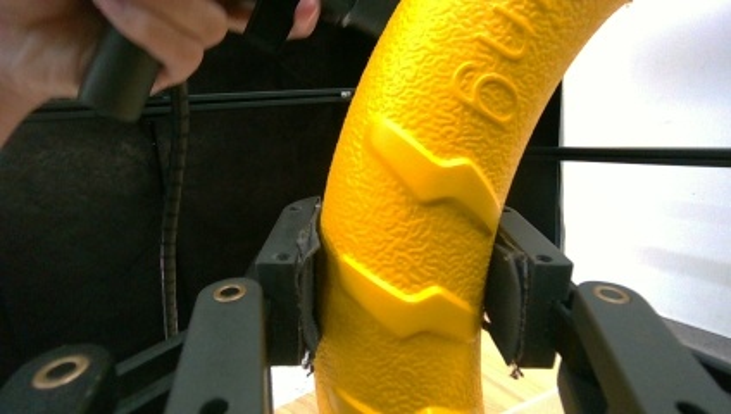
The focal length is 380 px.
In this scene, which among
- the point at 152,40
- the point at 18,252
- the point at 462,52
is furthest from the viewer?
the point at 18,252

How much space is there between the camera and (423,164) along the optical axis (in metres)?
0.067

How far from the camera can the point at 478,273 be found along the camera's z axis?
0.075 meters

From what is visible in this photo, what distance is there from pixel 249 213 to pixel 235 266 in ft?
0.533

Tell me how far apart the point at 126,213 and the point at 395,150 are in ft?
3.444

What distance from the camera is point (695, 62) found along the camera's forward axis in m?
1.320

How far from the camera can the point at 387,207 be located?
0.070 meters

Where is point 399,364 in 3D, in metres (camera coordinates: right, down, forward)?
(0.007, 0.032, 0.075)

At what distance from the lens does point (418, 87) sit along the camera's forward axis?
0.216 feet

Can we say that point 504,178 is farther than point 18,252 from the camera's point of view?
No

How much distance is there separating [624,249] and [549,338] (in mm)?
1922

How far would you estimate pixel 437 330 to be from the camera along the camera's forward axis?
73 mm

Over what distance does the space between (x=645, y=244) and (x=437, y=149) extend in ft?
6.234

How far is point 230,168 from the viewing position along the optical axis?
1051 mm

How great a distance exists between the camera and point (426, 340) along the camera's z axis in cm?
7.4

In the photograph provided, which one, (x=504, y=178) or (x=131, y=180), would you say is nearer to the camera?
(x=504, y=178)

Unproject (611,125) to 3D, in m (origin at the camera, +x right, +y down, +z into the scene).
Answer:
(1.055, -0.349, 1.595)

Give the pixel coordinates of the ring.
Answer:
[406,259]
